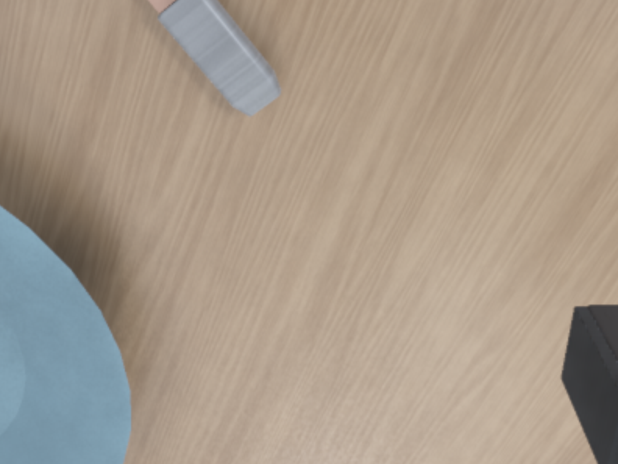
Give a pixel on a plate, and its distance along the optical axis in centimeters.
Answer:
(16,349), 27.8 centimeters

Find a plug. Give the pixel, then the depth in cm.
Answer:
(213, 39), 20.8 cm

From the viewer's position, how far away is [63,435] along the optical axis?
0.291m

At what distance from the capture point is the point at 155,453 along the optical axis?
313 mm

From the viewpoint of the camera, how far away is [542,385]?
0.289 metres

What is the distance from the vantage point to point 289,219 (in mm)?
251

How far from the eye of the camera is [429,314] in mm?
271

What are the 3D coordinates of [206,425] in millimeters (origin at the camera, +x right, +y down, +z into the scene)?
(-43, 82, 303)

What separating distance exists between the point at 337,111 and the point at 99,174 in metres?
0.086

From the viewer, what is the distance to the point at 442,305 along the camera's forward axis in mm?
269

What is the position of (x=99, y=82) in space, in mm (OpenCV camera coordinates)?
(-68, -49, 226)

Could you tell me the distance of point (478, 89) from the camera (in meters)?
0.224

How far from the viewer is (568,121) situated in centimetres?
22.9
